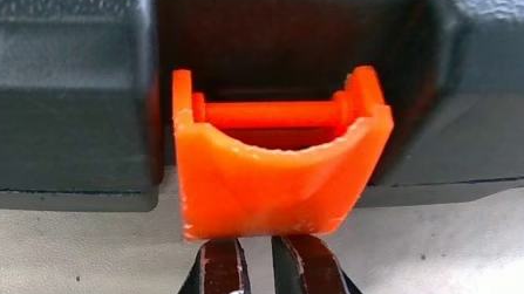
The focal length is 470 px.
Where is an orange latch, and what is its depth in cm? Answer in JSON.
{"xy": [280, 176], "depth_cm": 6.3}
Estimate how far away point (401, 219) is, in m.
0.116
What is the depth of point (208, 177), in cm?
6.4
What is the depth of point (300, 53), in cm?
6.5
